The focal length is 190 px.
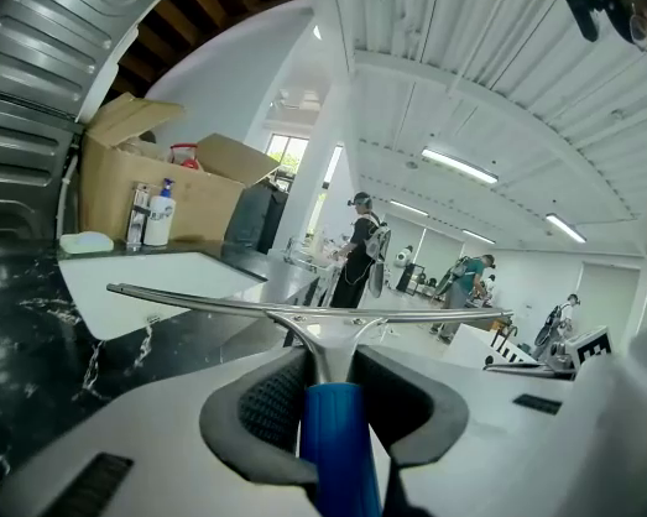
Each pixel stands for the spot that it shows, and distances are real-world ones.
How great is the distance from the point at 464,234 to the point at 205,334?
17.526 ft

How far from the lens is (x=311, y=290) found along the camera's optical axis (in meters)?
0.705

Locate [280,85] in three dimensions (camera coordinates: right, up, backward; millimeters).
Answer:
(-309, 1199, -1006)

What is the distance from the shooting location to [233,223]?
53.15 inches

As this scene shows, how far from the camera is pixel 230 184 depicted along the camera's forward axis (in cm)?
72.6

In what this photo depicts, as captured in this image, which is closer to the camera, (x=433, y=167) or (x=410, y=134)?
(x=410, y=134)

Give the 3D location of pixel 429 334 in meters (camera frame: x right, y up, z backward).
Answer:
(1.929, -1.396, -2.991)

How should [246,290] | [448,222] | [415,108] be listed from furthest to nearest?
[448,222] > [415,108] > [246,290]

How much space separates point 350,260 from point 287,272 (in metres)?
1.499

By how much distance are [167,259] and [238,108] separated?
3.717 feet

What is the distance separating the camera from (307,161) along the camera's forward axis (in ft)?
5.956

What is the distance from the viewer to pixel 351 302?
2274 millimetres

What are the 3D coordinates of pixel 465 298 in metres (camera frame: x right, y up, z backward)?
(2.407, -0.692, -2.673)

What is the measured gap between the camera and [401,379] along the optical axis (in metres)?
0.067

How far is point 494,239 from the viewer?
3.827 meters

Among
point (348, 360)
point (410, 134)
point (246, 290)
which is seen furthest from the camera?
point (410, 134)

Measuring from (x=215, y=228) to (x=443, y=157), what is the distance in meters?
2.934

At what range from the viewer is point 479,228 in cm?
390.9

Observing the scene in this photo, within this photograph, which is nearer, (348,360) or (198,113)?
(348,360)

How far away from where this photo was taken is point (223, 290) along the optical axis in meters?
0.406

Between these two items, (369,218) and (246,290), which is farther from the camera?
(369,218)

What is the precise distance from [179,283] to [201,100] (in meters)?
1.580

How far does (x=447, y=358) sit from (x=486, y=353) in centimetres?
70.6
